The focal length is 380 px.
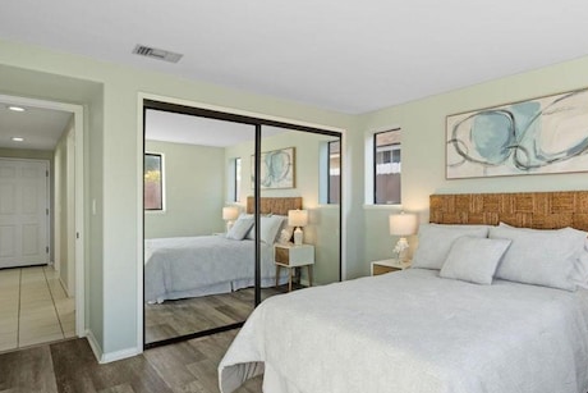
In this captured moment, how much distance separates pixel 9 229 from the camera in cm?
761

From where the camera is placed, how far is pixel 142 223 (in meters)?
3.33

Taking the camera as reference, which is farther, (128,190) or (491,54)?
(128,190)

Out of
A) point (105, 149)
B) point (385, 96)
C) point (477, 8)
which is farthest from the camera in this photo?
point (385, 96)

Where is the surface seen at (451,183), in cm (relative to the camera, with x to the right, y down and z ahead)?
(157, -13, 362)

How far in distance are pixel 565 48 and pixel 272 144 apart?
2699mm

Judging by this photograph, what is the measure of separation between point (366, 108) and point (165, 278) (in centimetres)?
281

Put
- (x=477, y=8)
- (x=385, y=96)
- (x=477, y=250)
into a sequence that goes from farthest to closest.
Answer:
(x=385, y=96) → (x=477, y=250) → (x=477, y=8)

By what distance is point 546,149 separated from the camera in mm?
2879

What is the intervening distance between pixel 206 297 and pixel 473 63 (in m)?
3.27

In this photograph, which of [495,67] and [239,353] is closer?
[239,353]

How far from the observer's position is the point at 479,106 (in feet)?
11.1

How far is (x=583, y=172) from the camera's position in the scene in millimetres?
2660

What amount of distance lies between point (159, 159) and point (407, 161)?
8.16 feet

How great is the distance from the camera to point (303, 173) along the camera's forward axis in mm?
4385

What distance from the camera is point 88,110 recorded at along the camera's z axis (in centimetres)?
381

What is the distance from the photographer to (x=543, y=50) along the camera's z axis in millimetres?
2601

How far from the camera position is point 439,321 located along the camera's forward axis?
181 cm

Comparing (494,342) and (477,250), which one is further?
(477,250)

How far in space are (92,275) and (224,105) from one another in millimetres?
1956

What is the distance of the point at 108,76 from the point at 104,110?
0.27m

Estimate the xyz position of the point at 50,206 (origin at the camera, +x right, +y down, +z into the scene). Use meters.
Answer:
(-4.65, 0.21, 7.99)

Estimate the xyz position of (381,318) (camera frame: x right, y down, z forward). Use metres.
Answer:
(0.46, 0.63, 1.92)
